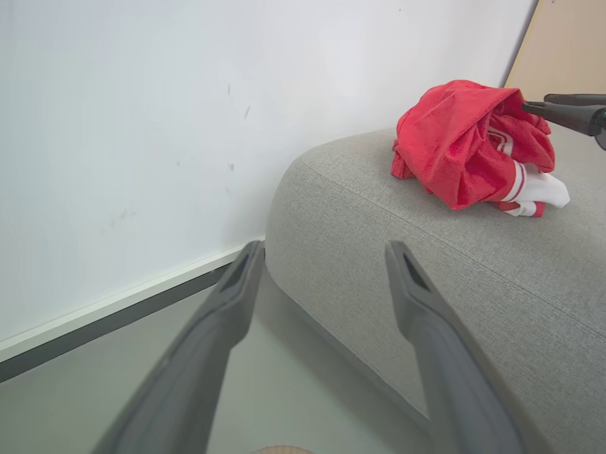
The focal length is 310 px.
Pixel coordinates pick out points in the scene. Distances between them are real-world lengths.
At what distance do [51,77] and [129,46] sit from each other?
3.56 inches

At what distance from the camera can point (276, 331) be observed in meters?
0.565

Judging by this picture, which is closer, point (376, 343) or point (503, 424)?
point (503, 424)

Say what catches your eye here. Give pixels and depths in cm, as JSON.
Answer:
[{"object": "clothing", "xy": [461, 145], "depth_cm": 30.7}, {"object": "seat", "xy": [485, 296], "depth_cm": 29.1}, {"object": "white wall", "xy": [106, 95], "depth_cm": 37.4}]

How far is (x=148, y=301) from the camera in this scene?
545mm

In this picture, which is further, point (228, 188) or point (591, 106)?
point (228, 188)

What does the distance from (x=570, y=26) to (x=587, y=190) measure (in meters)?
1.010

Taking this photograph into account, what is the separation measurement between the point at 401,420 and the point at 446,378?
1.594 ft

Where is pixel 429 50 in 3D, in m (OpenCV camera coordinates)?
(0.328, -0.458, 0.773)

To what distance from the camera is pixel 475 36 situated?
91.8cm

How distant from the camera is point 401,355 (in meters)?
0.361

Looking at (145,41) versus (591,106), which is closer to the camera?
(591,106)

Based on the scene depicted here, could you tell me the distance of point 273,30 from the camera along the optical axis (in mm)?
476

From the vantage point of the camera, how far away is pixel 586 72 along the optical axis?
97.4 centimetres

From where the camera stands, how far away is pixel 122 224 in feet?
1.504

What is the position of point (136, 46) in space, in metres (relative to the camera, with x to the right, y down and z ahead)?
(-0.197, -0.214, 0.370)

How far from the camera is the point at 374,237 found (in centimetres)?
36.2

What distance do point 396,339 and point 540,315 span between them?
0.154 m
